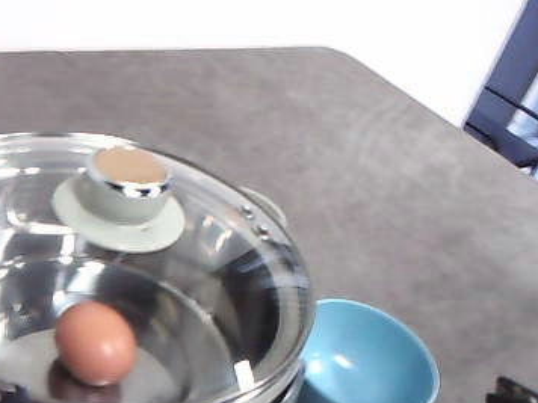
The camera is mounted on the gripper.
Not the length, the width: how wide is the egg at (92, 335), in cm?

About 4.6 cm

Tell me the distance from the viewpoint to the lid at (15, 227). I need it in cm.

About 42.8 cm

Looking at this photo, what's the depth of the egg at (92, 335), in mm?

About 402 mm

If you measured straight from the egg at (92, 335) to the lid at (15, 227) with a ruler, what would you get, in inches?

About 3.5 in

